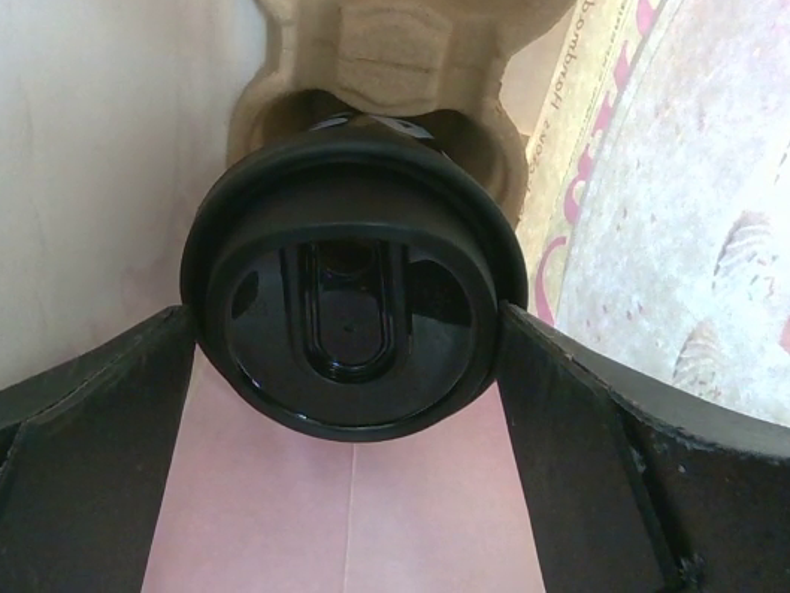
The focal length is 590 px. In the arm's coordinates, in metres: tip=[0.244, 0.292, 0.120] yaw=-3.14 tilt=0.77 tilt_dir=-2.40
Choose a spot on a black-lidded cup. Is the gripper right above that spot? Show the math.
Black-lidded cup: pixel (348, 369)
Where the gripper would land: (339, 314)
Error right in the picture ≈ -0.008 m
Error up in the picture ≈ -0.006 m
Picture right, in the arm's axes = (cos(yaw), sin(yaw)) = (cos(-3.14), sin(-3.14)) = (-1.000, -0.002)
Picture up, in the arm's axes = (-sin(yaw), cos(yaw)) = (0.002, -1.000)
Move = error right × picture right + error up × picture up = -0.008 × (-1.000, -0.002) + (-0.006) × (0.002, -1.000) = (0.008, 0.006) m
Goal = tip + move = (0.244, 0.292) + (0.008, 0.006) = (0.252, 0.298) m
Length of the move = √(0.008² + 0.006²) = 0.010 m
Lined up (within 0.02 m)? 0.010 < 0.02, so yes
